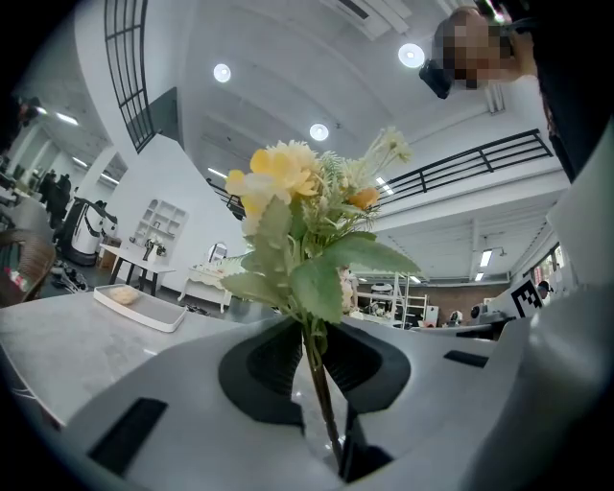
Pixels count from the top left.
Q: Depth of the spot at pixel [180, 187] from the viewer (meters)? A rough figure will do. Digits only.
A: 2.6
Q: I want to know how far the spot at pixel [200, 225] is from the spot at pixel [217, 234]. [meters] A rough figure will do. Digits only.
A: 0.4
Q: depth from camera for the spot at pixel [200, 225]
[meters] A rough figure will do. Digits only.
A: 2.9
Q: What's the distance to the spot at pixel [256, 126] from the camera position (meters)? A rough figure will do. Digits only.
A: 4.2
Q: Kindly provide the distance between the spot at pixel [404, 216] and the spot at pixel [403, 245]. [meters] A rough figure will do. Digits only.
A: 1.2
